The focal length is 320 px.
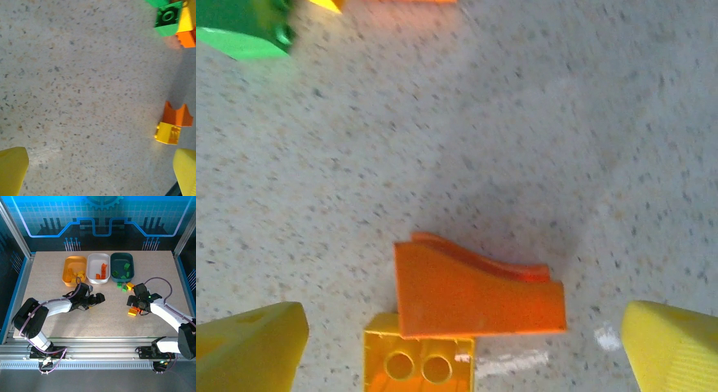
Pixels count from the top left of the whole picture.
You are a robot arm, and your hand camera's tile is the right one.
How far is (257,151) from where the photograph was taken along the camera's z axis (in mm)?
161

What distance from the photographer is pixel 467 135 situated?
15.2 centimetres

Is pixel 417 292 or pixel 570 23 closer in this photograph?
pixel 417 292

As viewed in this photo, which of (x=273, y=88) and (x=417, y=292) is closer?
(x=417, y=292)

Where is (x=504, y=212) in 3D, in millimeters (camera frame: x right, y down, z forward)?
(22, 6, 151)

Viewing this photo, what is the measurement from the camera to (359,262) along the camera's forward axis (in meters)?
0.16

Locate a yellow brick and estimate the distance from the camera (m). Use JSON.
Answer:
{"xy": [418, 360], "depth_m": 0.134}

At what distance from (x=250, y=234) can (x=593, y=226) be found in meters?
0.17

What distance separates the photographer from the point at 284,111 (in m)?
0.16

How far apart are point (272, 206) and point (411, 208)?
72 millimetres

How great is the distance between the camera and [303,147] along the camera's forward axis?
159mm

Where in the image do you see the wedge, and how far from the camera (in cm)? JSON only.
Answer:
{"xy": [477, 298], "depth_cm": 12.2}

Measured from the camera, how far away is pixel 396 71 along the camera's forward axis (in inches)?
6.06

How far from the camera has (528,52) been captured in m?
0.15

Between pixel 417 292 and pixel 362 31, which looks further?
pixel 362 31

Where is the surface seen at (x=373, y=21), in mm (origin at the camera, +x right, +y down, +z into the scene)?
(-41, -87, 155)

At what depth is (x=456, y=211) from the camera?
15.3 centimetres

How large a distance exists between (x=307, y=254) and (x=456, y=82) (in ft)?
0.37

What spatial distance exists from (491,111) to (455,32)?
41 millimetres
